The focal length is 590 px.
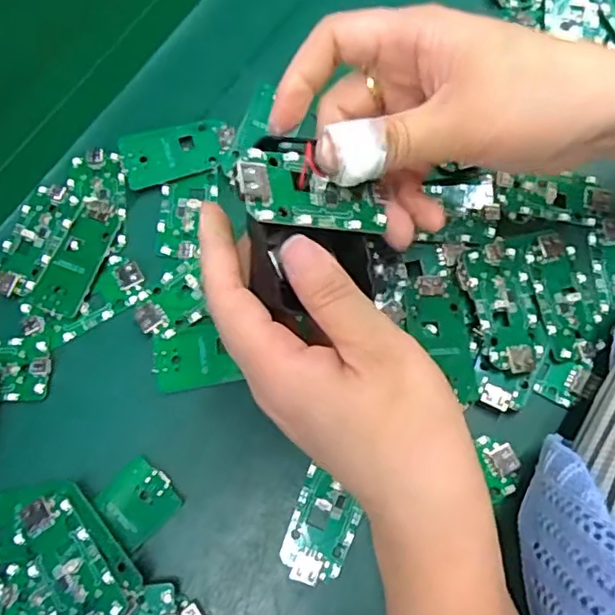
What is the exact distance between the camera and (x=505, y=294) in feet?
0.966

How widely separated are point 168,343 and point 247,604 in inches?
5.05

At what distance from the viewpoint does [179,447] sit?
28.7cm

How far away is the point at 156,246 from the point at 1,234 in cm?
8.5

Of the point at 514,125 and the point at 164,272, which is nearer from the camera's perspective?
the point at 514,125

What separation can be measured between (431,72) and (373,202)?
2.03 inches

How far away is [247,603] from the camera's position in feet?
0.883

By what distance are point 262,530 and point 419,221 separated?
160 mm

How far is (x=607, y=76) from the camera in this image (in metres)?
0.205

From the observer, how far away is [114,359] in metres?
0.299

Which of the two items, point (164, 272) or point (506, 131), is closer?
point (506, 131)

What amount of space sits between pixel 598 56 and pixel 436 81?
5.6 cm

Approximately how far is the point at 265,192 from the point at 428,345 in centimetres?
12.4

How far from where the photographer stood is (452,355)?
0.287 metres

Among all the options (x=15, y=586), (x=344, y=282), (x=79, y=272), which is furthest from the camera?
(x=79, y=272)

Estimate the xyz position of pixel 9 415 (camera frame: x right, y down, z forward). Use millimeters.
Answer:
(-147, 53, 292)

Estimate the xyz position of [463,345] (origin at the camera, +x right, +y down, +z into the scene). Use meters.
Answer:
(0.077, 0.019, 0.291)

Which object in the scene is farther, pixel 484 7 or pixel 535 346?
pixel 484 7

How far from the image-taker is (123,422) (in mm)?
290

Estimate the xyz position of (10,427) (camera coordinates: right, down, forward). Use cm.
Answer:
(-14.6, 5.9, 29.1)

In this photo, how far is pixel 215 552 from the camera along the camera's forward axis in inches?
10.88

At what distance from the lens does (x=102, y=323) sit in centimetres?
30.5

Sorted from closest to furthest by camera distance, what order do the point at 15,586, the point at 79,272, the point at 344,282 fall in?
the point at 344,282 < the point at 15,586 < the point at 79,272
